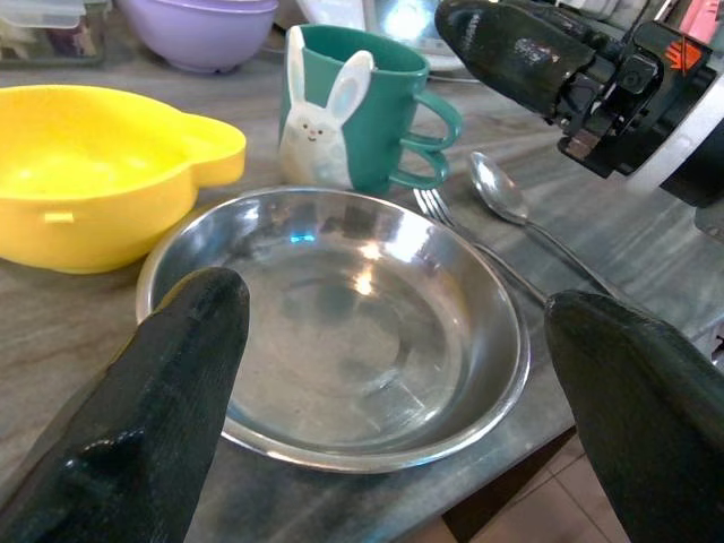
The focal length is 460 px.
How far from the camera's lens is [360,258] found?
240 mm

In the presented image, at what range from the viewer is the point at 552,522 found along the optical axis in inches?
35.84

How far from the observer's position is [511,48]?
0.177 m

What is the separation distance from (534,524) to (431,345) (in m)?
0.888

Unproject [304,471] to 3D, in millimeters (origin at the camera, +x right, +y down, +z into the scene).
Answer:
(-22, 71, 160)

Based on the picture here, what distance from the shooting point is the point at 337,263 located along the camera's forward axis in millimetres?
236

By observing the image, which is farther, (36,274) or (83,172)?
(83,172)

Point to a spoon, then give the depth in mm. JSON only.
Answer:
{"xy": [499, 186], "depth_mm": 329}

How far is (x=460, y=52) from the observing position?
18.7 centimetres

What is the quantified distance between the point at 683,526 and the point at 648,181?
159mm

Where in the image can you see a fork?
(453, 226)

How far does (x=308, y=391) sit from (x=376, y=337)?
0.044 metres

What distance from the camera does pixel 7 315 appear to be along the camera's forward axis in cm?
18.0

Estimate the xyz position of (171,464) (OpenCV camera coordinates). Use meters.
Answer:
(-0.027, 0.027, 0.063)

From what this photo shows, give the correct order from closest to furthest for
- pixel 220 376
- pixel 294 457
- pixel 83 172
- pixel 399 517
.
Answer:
1. pixel 220 376
2. pixel 294 457
3. pixel 399 517
4. pixel 83 172

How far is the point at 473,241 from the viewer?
0.296 meters

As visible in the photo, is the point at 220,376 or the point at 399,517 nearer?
the point at 220,376

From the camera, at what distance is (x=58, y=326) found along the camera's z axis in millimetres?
181

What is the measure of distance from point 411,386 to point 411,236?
3.28 inches
